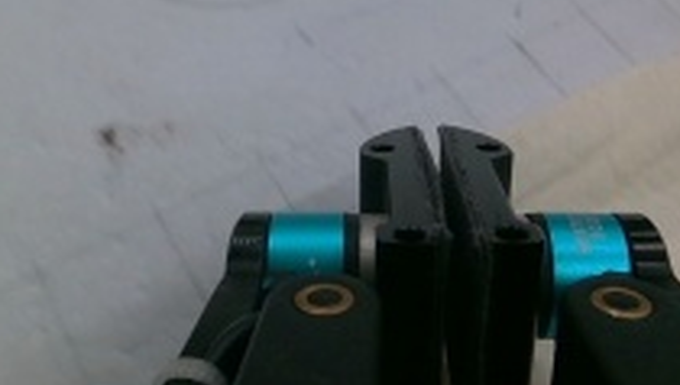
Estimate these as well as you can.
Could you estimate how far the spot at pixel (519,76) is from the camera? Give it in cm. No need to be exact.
The camera is 14 cm from the spot at pixel (519,76).
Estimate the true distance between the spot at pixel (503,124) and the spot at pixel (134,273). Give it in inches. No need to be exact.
That's roughly 3 in.
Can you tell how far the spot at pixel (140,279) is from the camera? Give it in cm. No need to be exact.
Its depth is about 11 cm.
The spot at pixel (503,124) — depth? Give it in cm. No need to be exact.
Maybe 13 cm.
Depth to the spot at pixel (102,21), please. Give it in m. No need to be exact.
I'd say 0.14 m.
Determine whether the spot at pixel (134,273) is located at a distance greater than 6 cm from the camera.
Yes
